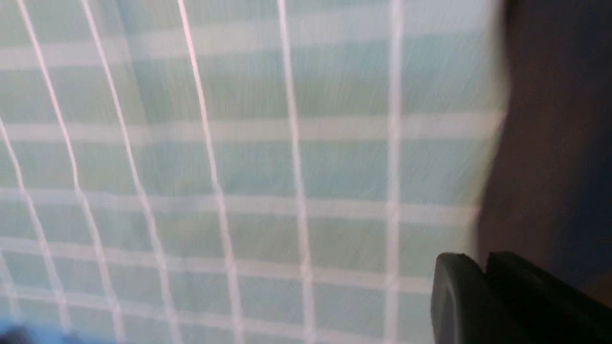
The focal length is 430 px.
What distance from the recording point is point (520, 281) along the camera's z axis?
0.328 feet

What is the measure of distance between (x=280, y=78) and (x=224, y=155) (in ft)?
0.180

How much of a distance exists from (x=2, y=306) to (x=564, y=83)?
0.413 meters

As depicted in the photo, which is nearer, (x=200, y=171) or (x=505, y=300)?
(x=505, y=300)

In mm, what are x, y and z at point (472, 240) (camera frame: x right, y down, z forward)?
(78, 30, 206)

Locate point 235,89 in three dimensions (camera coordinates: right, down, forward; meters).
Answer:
(-0.034, -0.042, 0.207)

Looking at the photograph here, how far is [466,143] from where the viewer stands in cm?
18.5

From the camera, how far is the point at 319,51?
18.5 cm

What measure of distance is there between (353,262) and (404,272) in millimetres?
27

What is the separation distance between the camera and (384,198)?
0.210m

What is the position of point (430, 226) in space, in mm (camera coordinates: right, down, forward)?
(60, 24, 210)

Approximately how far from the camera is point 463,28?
0.163 meters

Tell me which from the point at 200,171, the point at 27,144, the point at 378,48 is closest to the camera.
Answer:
the point at 378,48

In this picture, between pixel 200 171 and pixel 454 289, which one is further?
pixel 200 171

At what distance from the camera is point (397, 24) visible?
0.557 feet

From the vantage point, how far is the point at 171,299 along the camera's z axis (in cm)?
28.6

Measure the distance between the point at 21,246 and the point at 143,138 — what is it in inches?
5.94

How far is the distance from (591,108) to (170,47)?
0.181m

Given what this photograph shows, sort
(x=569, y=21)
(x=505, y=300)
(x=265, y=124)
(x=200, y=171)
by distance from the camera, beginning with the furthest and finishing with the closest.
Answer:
(x=200, y=171)
(x=265, y=124)
(x=569, y=21)
(x=505, y=300)

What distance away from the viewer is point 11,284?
0.332 meters

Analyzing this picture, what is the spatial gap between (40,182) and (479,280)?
0.902 feet

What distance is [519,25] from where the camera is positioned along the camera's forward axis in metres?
0.158

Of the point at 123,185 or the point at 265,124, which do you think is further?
the point at 123,185
